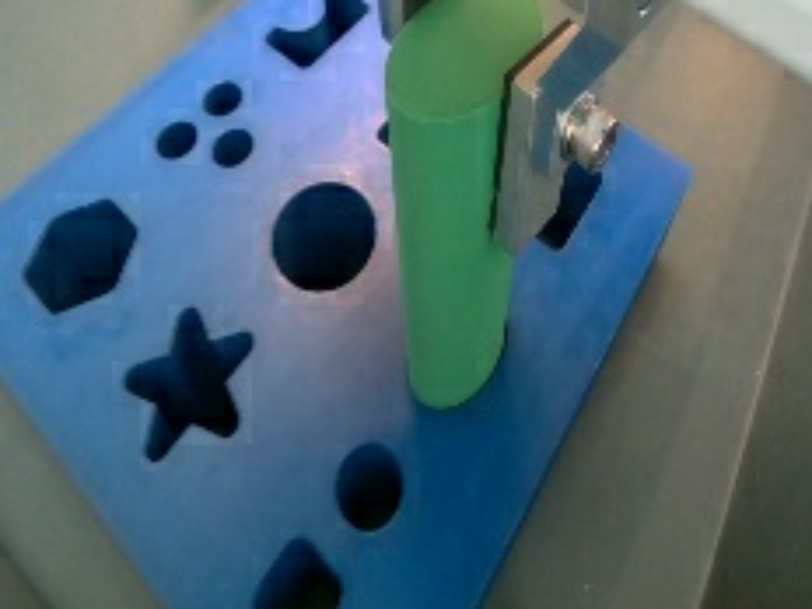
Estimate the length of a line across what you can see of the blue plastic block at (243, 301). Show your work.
True size ≈ 23.0 cm
Opposite edges: (39, 174), (538, 485)
Size in pixels = √((538 - 39)² + (485 - 174)²) = 588 px
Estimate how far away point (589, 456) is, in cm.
23.7
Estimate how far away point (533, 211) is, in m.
0.132
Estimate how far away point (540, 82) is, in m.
0.110
